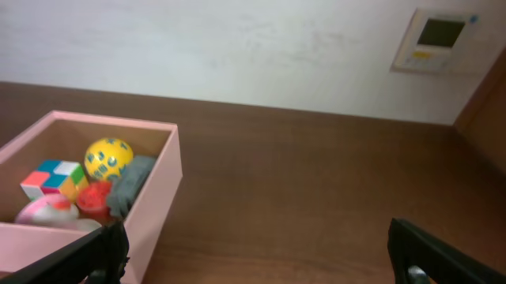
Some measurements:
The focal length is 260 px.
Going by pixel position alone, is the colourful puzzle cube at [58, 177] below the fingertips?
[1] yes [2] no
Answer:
[2]
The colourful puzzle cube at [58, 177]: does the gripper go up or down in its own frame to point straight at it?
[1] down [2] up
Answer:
[1]
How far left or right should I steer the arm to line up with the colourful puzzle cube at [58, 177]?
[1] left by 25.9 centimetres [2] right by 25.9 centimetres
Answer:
[1]
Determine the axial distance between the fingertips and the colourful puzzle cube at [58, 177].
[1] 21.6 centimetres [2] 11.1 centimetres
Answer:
[1]
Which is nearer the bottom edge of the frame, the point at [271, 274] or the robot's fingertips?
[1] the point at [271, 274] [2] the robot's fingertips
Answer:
[1]
